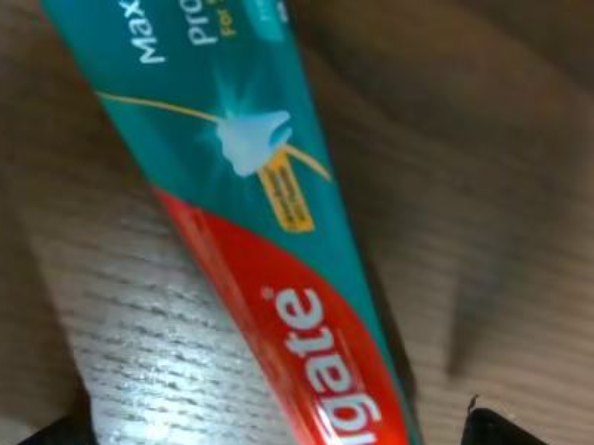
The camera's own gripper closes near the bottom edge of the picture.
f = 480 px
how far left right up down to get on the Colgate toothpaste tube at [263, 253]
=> Right by 0.1 cm, up by 4.3 cm
